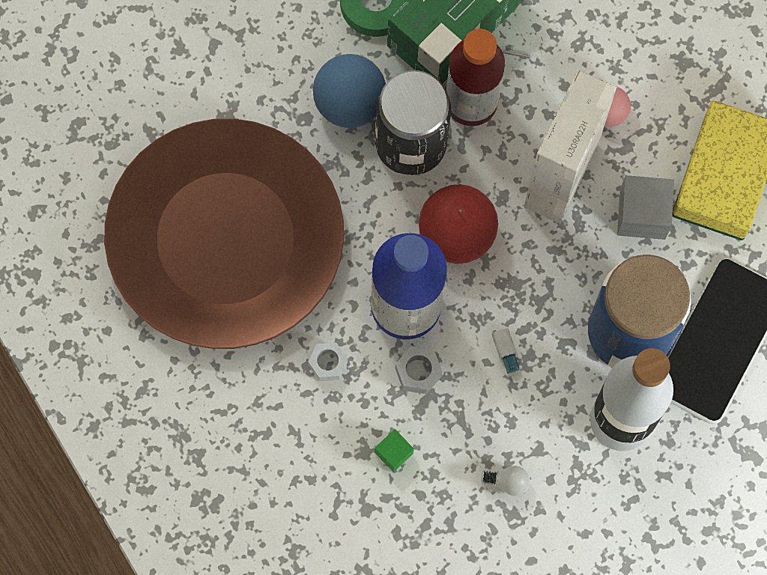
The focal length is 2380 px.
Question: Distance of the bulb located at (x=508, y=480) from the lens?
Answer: 2.19 meters

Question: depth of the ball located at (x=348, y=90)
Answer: 2.24 meters

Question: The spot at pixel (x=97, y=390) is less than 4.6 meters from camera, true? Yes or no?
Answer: yes

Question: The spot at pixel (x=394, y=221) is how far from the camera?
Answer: 2.28 meters

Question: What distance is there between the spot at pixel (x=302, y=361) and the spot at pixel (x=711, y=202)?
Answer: 0.41 meters

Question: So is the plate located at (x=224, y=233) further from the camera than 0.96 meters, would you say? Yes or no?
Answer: yes

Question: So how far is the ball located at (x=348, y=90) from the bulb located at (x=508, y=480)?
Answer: 0.39 meters

